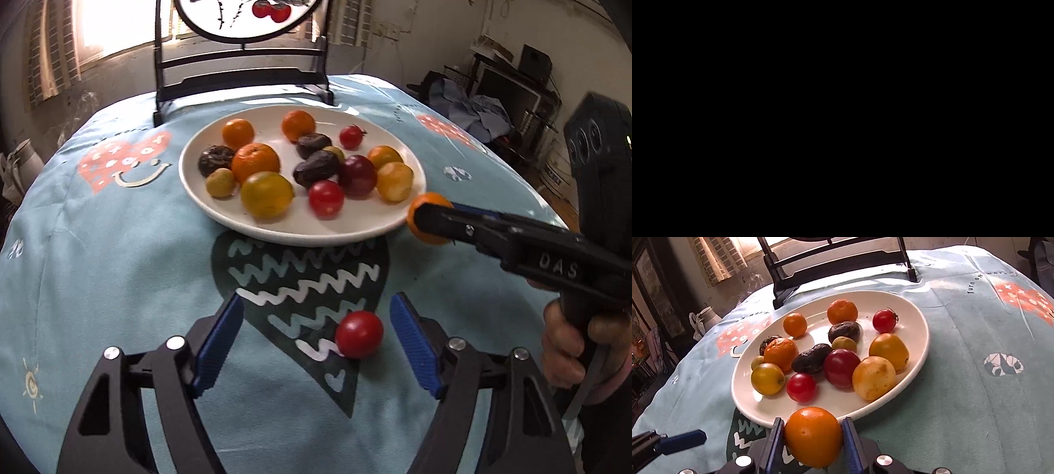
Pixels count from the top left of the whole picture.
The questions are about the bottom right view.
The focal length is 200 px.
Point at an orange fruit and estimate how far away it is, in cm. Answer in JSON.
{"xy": [814, 440], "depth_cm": 10.5}
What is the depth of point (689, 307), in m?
1.331
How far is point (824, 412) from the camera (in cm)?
11.7
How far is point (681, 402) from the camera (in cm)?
32.0
